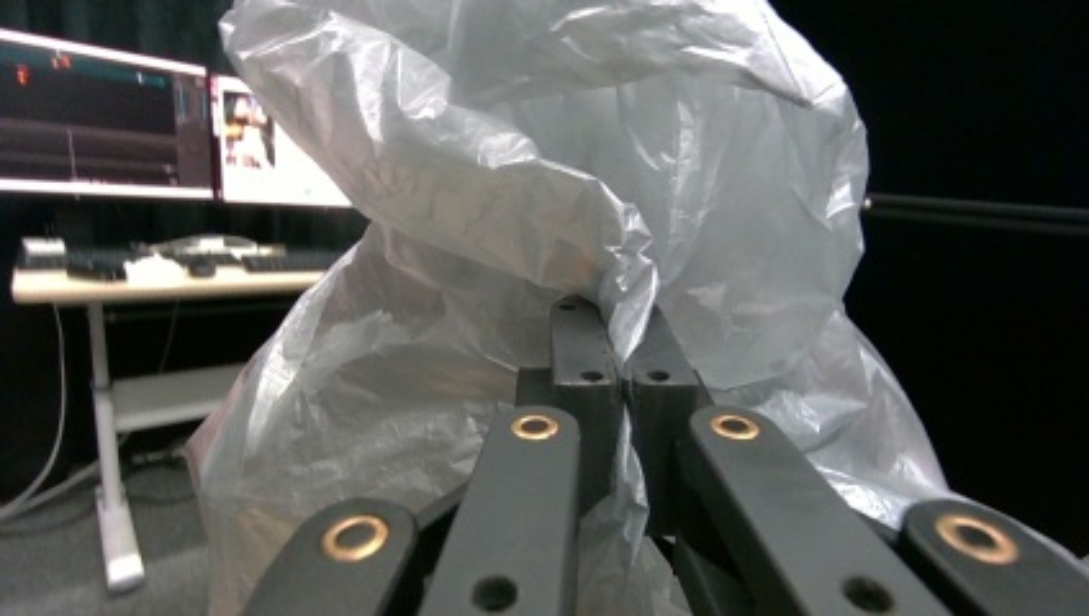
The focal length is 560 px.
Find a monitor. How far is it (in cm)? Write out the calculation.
Location: (104, 109)
Opposite edges: (103, 193), (109, 49)
Size in the image = sqrt((109 - 103)^2 + (193 - 49)^2) = 144 px
Actual size ≈ 35.3 cm
Depth = focal length * actual size / size in the image = 560 * 35.3 / 144 = 137.3 cm
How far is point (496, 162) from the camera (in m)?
0.102
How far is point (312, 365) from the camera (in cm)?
13.3
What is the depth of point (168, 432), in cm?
187.9
